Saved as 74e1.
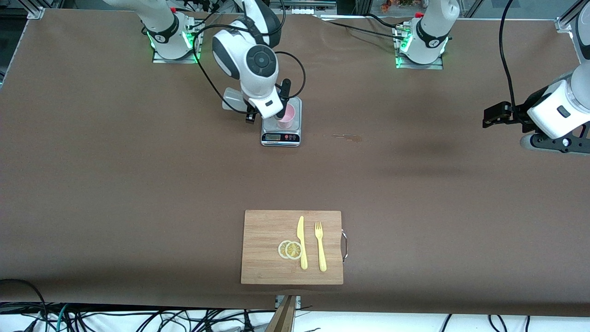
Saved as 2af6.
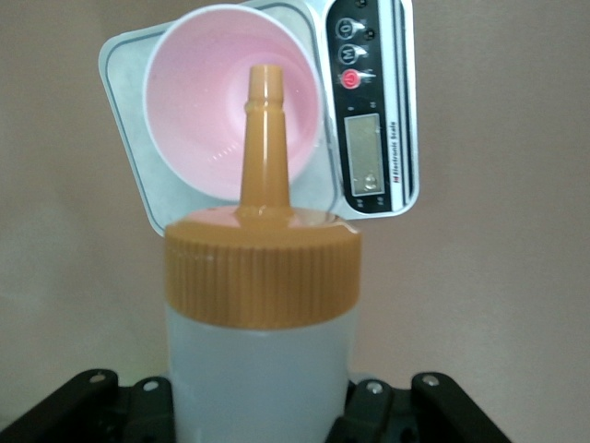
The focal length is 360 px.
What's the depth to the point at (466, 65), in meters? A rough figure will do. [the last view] 0.23
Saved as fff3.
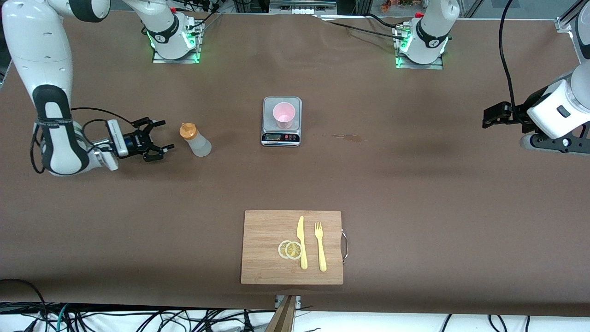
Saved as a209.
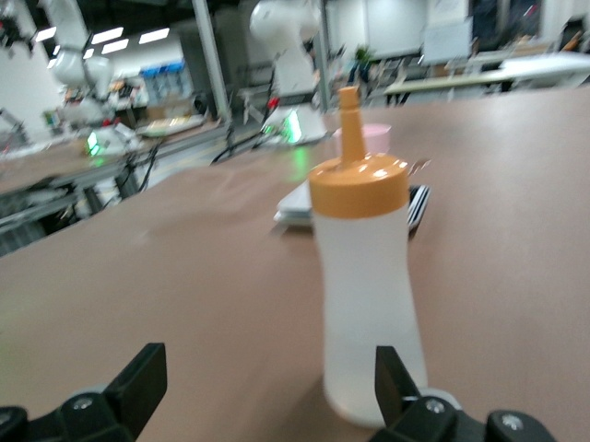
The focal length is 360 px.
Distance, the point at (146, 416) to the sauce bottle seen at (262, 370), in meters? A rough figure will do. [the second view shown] 0.04
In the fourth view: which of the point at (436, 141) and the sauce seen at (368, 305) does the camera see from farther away point at (436, 141)
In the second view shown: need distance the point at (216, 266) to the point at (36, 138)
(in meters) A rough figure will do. 0.30
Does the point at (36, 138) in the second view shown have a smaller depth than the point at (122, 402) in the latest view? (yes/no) no
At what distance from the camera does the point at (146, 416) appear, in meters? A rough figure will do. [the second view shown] 0.09
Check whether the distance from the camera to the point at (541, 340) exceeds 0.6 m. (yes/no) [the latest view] no
